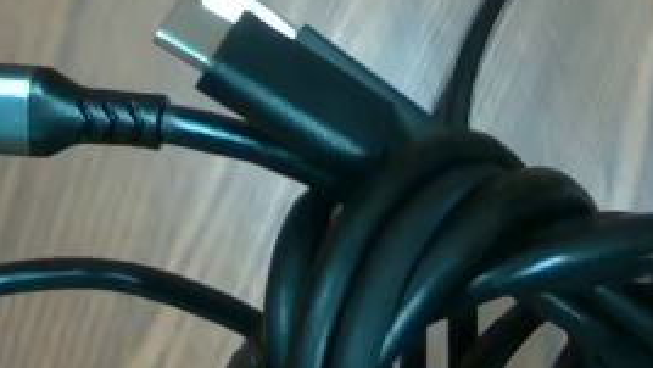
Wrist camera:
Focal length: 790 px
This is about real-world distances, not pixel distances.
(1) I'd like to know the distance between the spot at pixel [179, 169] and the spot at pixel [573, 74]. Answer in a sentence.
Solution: The vector from the spot at pixel [179, 169] to the spot at pixel [573, 74] has a length of 7.2 inches.
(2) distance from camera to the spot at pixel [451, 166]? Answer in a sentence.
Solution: The camera sees the spot at pixel [451, 166] at a depth of 3.8 inches.
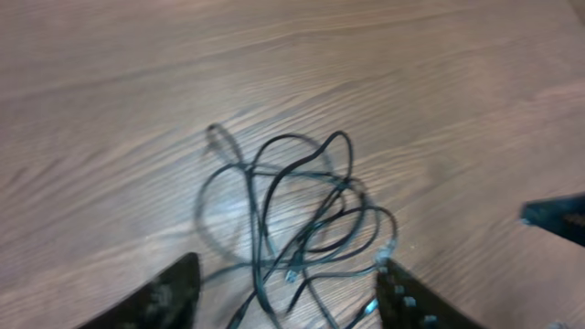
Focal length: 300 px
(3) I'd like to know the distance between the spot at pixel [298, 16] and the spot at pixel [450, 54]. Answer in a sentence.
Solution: The vector from the spot at pixel [298, 16] to the spot at pixel [450, 54] has a length of 11.1 inches.
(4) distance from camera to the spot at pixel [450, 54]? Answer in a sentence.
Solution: The camera sees the spot at pixel [450, 54] at a depth of 20.9 inches.
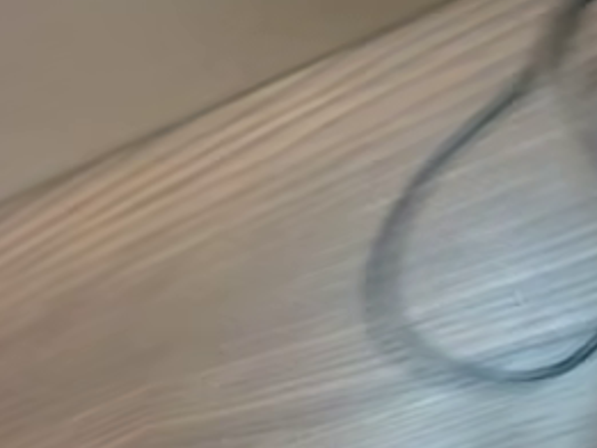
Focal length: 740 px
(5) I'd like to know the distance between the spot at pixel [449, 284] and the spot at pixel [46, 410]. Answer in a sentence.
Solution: The vector from the spot at pixel [449, 284] to the spot at pixel [46, 410] has a length of 8.5 inches.
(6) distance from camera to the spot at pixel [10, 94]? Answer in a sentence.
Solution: The camera sees the spot at pixel [10, 94] at a depth of 13.2 inches.
